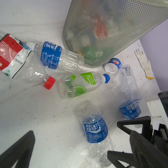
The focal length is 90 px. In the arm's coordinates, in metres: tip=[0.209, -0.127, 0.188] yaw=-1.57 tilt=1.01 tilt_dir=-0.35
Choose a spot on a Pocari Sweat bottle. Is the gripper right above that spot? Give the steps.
Pocari Sweat bottle: pixel (95, 130)
Where the gripper would land: (47, 134)
Gap right in the image ≈ 0.102 m
Gap up in the image ≈ 0.007 m
Image right, in the arm's axes = (cos(yaw), sin(yaw)) = (cos(-1.57), sin(-1.57)) = (0.001, -1.000)
Image up, in the arm's axes = (-sin(yaw), cos(yaw)) = (1.000, 0.001)
Move = gap right · image right + gap up · image up = 0.102 · (0.001, -1.000) + 0.007 · (1.000, 0.001) = (0.007, -0.102) m
Goal = tip + move = (0.209, -0.127) + (0.007, -0.102) = (0.216, -0.229) m
Length of the move = √(0.007² + (-0.102)²) = 0.102 m
Lined up (within 0.02 m)? 0.102 ≥ 0.02, so no
